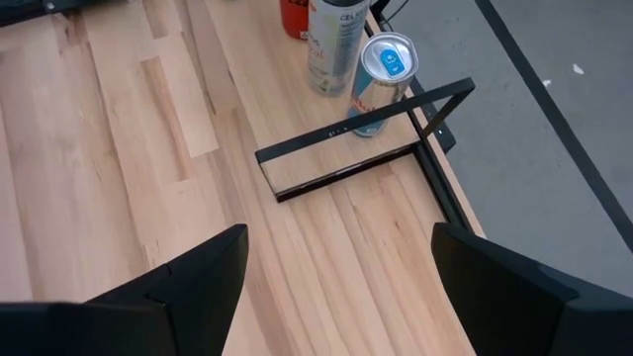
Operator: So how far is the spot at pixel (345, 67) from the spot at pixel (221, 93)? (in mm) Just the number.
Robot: 201
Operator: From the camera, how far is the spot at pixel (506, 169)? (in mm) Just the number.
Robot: 1337
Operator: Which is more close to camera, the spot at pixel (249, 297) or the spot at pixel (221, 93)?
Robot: spot at pixel (249, 297)
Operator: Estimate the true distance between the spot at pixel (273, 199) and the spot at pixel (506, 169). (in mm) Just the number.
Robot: 1256
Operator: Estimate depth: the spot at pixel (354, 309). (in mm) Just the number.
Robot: 400
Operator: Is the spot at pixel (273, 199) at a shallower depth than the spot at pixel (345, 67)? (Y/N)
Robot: N
